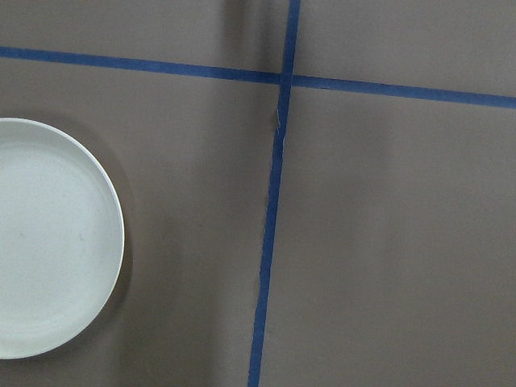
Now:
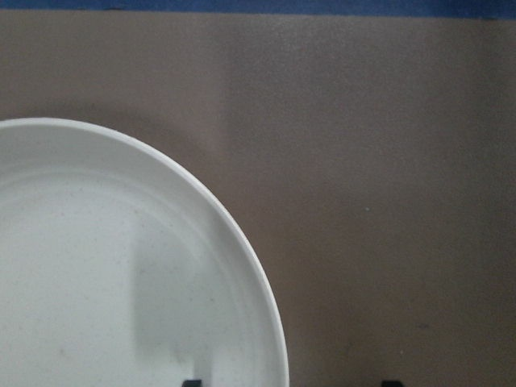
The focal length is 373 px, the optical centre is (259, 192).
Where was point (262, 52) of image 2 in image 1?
[129, 89]
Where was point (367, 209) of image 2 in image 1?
[177, 169]
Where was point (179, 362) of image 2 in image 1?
[81, 240]
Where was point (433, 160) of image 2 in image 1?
[208, 147]
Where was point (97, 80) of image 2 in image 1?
[45, 97]
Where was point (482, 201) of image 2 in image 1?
[230, 167]
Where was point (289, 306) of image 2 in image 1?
[138, 215]
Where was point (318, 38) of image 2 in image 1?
[157, 84]
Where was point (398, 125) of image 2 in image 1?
[193, 129]
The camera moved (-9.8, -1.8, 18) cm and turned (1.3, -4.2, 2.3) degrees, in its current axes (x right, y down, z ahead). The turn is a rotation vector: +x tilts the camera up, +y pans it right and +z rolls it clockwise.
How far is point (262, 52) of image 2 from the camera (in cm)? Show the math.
In image 1: (129, 89)
Lens distortion: small
Corrected for the turn = (129, 89) rotated by (-1.3, 4.2, -2.3) degrees = (156, 105)
Shift in x = 156 - 262 = -106 px
Pixels from centre = 156 - 259 = -103 px
Depth = (focal length * move right - pixels from centre * move ahead) / shift = (373 * (-9.8) - (-103) * 18) / (-106) = (-3655.4 - (-1854)) / (-106) = -1801.4 / (-106) = 17.0 cm
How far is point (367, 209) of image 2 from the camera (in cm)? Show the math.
In image 1: (177, 169)
Lens distortion: small
Corrected for the turn = (177, 169) rotated by (-1.3, 4.2, -2.3) degrees = (205, 180)
Shift in x = 205 - 367 = -162 px
Pixels from centre = 205 - 259 = -54 px
Depth = (focal length * move right - pixels from centre * move ahead) / shift = (373 * (-9.8) - (-54) * 18) / (-162) = (-3655.4 - (-972)) / (-162) = -2683.4 / (-162) = 16.6 cm
